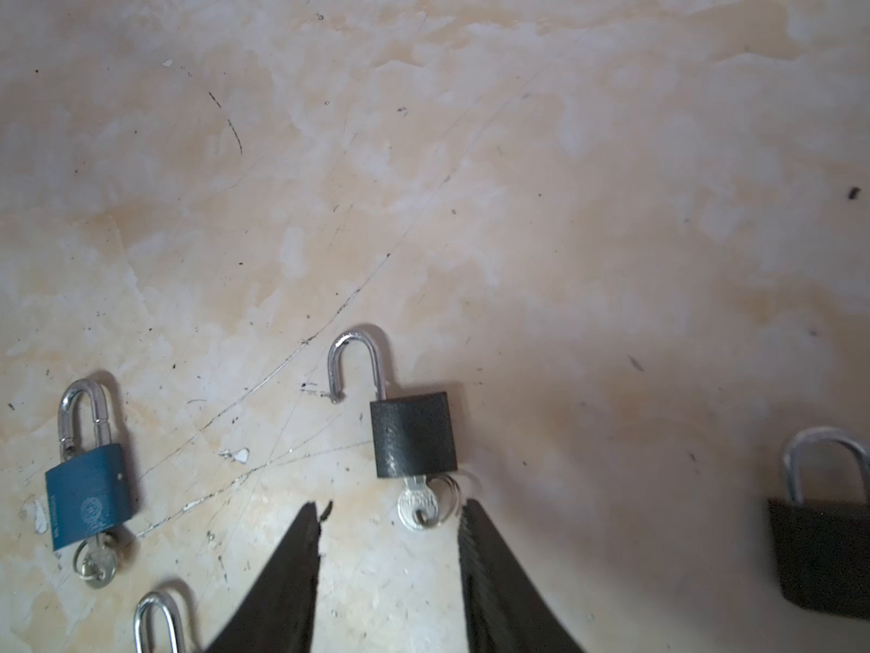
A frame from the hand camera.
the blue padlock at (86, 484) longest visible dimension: 0.07 m
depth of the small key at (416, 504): 0.15 m
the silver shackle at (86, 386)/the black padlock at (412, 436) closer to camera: the black padlock
